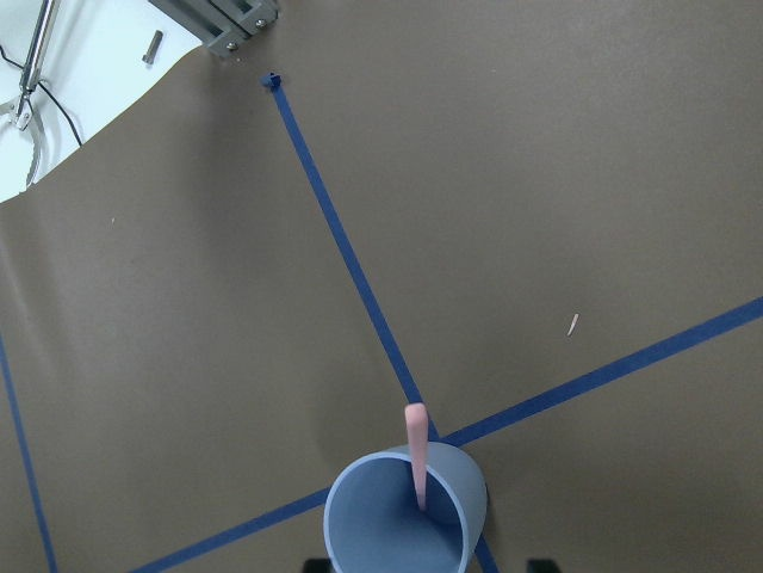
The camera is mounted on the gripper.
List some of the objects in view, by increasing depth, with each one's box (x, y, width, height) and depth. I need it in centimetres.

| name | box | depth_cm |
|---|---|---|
| light blue cup | [323, 443, 163, 130] | 33.5 |
| small metal bolt | [142, 30, 21, 36] | 66.5 |

